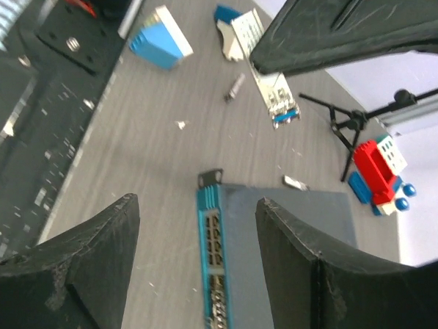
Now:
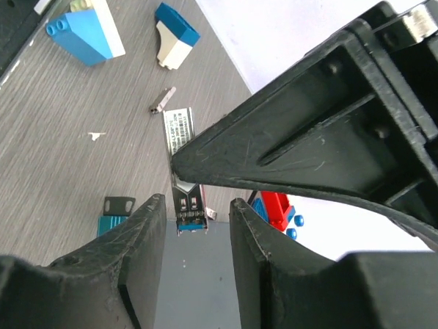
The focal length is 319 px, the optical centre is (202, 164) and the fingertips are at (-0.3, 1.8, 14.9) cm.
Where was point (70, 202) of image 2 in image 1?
[170, 179]
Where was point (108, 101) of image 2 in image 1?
[187, 95]
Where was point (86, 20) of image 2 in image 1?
[158, 31]
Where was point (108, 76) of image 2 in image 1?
[183, 75]
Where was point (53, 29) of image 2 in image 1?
[134, 45]
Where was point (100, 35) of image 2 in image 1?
[170, 41]
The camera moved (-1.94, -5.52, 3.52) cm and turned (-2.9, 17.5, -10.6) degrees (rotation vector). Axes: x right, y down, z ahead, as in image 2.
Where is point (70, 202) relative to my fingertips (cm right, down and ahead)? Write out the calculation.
Match in image 1: (170, 179)
Lens distortion: small
Corrected for the turn = (170, 179) rotated by (2.9, -17.5, 10.6) degrees = (65, 147)
Parallax in y = 147 − 202 = -55 px
Pixels from centre = 147 − 164 = -17 px
Depth = (focal length × move down − pixels from centre × move ahead) / parallax = (319 × (-5.52) − (-17) × 3.52) / (-55) = (-1760.88 − (-59.84)) / (-55) = -1701.04 / (-55) = 30.9 cm
Right of the camera ≈ -13.0 cm
Down from the camera ≈ 3.7 cm
Offset = (right, down, depth) − fingertips = (-13.0, 3.7, 30.9) − (-0.3, 1.8, 14.9) = (-12.7, 1.9, 16.0) cm
If I closed now, would that point be between the fingertips? no
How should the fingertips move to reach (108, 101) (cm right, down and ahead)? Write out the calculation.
Match in image 1: (187, 95)
Lens distortion: small
Corrected for the turn = (187, 95) rotated by (2.9, -17.5, 10.6) degrees = (100, 62)
Parallax in y = 62 − 101 = -39 px
Pixels from centre = 62 − 164 = -102 px
Depth = (focal length × move down − pixels from centre × move ahead) / parallax = (319 × (-5.52) − (-102) × 3.52) / (-39) = (-1760.88 − (-359.04)) / (-39) = -1401.84 / (-39) = 35.9 cm
Right of the camera = (x − centre x) × depth / focal length = (108 − 202) × 35.9 / 319 = -10.6 cm
Down from the camera = (y − centre y) × depth / focal length = (101 − 164) × 35.9 / 319 = -7.1 cm
Offset = (right, down, depth) − fingertips = (-10.6, -7.1, 35.9) − (-0.3, 1.8, 14.9) = (-10.3, -8.9, 21.0) cm
If I closed now, would that point be between the fingertips? no
